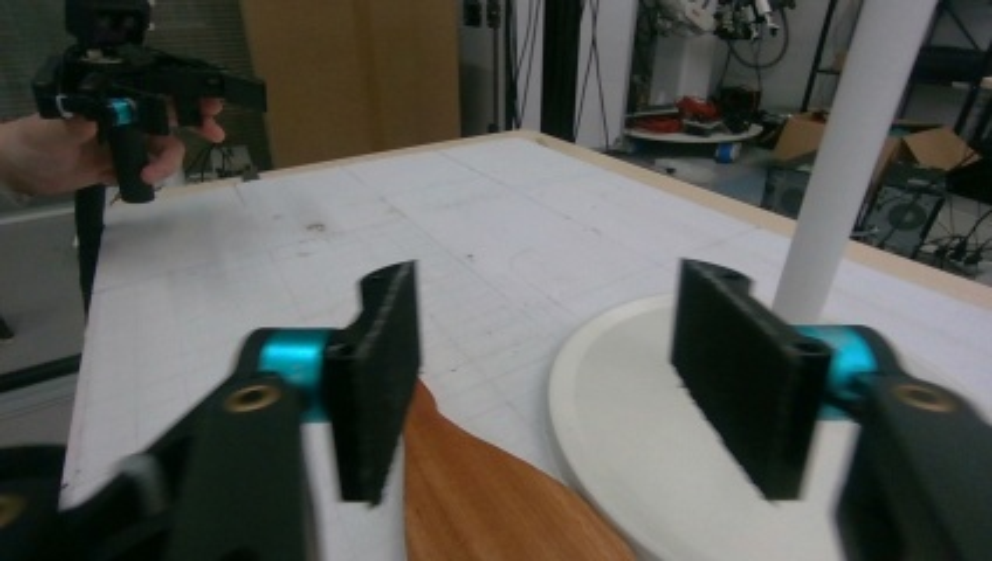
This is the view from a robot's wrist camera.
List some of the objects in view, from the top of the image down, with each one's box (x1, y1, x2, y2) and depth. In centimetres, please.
- white pole: [772, 0, 936, 323]; 16.0 cm
- cardboard box: [772, 112, 978, 194]; 206.2 cm
- white round plate: [550, 297, 856, 561]; 22.7 cm
- brown wooden board: [405, 383, 634, 561]; 20.5 cm

